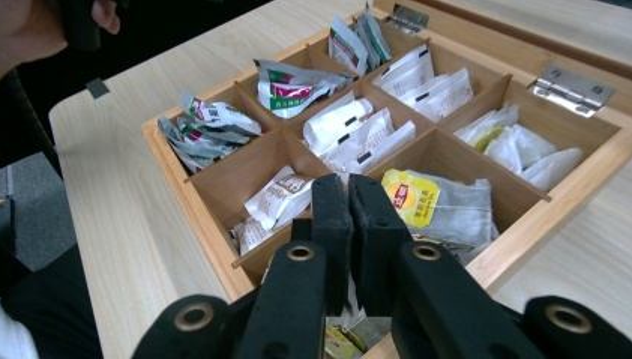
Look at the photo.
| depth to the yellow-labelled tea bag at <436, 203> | 18 cm |
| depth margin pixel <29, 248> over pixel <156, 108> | 71 cm |
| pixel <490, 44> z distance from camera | 23 cm |
